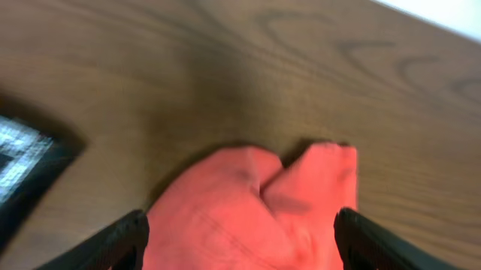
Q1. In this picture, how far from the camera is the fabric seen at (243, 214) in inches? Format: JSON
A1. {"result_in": 8}

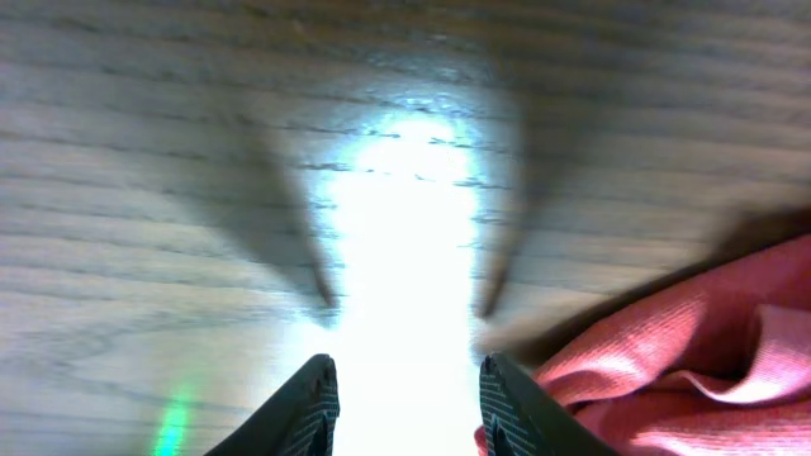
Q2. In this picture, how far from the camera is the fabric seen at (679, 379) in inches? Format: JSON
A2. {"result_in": 4}

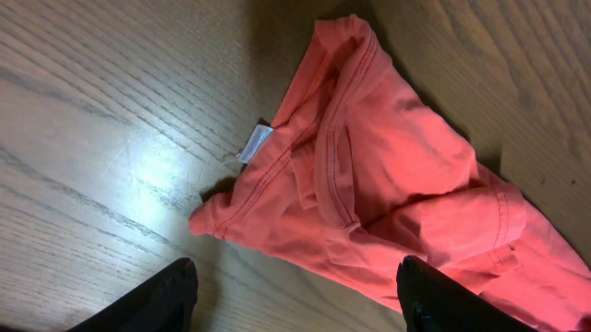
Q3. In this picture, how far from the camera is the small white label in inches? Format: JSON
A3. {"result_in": 9}

